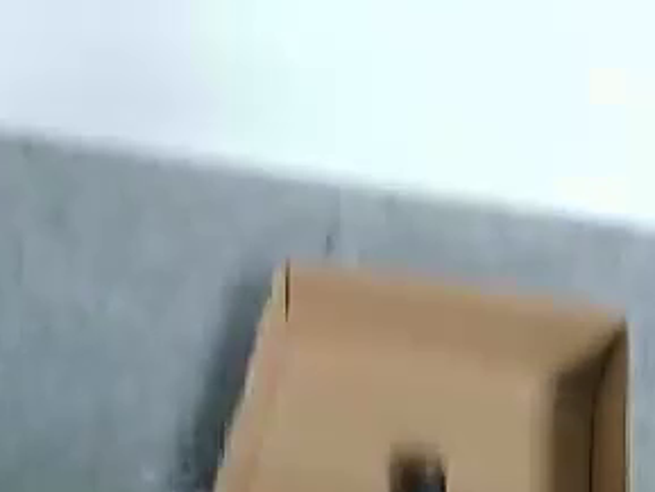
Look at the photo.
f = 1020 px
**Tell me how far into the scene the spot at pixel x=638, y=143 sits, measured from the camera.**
52.1cm

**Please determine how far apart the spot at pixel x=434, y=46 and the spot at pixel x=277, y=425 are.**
19.6cm

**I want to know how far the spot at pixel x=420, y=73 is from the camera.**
51.6cm

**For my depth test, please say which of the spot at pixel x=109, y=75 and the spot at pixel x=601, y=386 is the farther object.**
the spot at pixel x=109, y=75

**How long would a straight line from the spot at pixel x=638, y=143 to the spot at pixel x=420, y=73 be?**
11.3cm

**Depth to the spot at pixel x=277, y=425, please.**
45.3cm

